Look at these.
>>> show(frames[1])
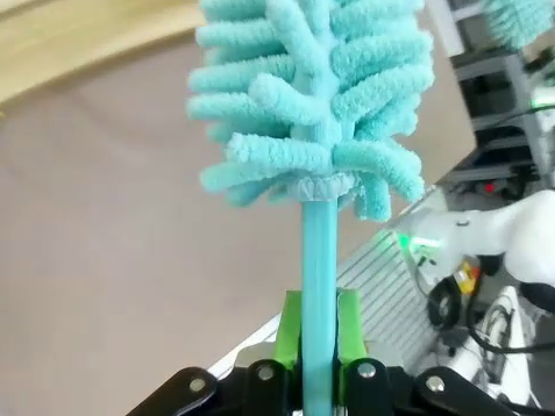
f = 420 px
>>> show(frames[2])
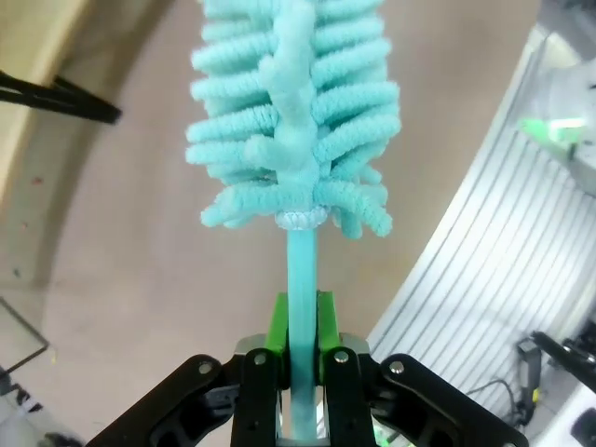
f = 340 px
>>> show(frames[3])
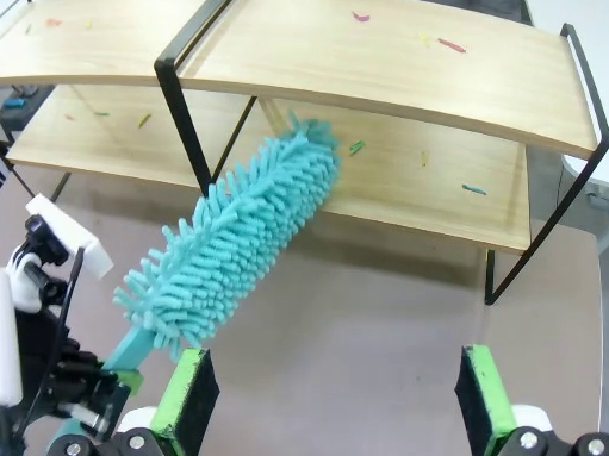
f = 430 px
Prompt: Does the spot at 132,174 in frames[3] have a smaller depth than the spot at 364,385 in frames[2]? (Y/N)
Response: N

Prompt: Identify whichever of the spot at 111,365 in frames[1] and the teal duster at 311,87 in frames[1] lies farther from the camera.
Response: the spot at 111,365 in frames[1]

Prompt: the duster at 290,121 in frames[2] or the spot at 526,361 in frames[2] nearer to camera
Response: the duster at 290,121 in frames[2]

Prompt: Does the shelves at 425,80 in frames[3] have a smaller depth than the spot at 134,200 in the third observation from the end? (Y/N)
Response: Y

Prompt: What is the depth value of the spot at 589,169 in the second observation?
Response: around 478mm

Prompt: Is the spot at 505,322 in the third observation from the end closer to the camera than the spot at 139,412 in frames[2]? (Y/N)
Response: N

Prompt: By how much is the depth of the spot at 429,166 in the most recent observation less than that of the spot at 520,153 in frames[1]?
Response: 1680mm

